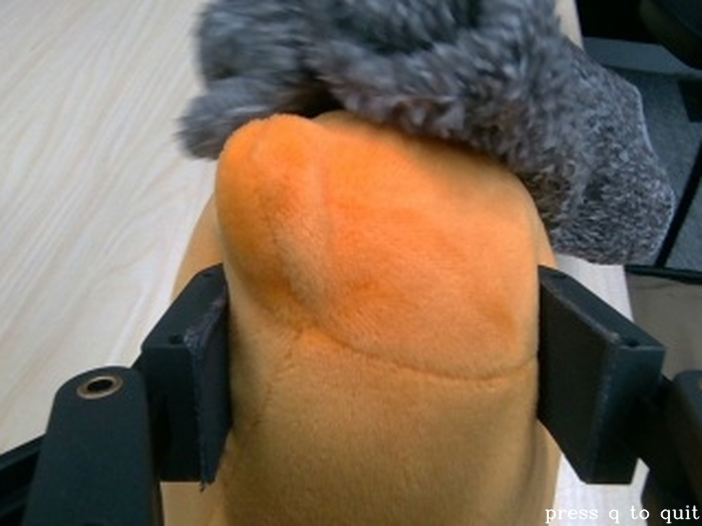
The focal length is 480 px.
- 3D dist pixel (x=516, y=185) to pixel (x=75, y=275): 0.234m
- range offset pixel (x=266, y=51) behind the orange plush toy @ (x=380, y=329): 0.033m
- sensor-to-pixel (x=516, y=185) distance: 0.093m
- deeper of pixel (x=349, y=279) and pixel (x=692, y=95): pixel (x=692, y=95)
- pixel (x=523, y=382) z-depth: 0.082m
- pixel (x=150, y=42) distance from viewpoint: 0.376m
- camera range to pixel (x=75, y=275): 0.245m
